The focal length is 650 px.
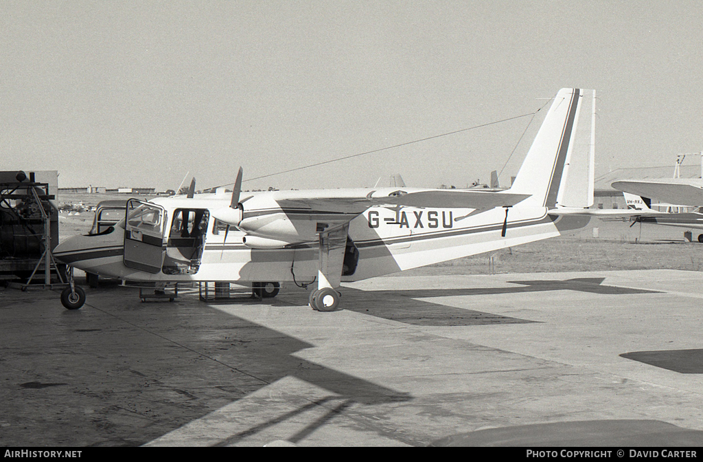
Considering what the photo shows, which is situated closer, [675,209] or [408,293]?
[408,293]

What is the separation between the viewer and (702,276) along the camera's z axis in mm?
21484

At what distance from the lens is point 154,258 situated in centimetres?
1445

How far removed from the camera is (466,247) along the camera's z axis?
620 inches

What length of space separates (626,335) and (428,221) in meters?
5.63

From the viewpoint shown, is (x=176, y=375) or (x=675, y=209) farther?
(x=675, y=209)

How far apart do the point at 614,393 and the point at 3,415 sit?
6.41m

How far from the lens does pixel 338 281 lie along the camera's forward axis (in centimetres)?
1459

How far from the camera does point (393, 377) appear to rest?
815 centimetres

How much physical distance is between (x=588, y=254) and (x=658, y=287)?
1271 cm

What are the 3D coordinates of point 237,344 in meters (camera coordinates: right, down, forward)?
(-1.82, 1.81, 10.38)

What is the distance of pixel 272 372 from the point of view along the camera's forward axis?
8398 mm

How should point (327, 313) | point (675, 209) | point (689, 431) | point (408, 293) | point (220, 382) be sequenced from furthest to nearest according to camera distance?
1. point (675, 209)
2. point (408, 293)
3. point (327, 313)
4. point (220, 382)
5. point (689, 431)

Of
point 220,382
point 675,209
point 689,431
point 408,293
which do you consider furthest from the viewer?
point 675,209

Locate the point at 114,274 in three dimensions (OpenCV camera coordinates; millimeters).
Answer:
(-5218, 962, 14281)

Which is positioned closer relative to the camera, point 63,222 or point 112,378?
point 112,378

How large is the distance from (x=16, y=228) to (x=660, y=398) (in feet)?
55.7

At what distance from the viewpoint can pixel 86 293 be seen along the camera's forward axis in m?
17.5

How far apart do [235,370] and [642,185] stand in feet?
17.7

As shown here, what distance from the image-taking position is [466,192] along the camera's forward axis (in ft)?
39.2

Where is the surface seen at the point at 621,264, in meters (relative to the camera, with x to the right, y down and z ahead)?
(10.91, 1.34, 26.14)

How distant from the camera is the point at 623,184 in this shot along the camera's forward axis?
570cm

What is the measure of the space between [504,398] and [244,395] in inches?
113
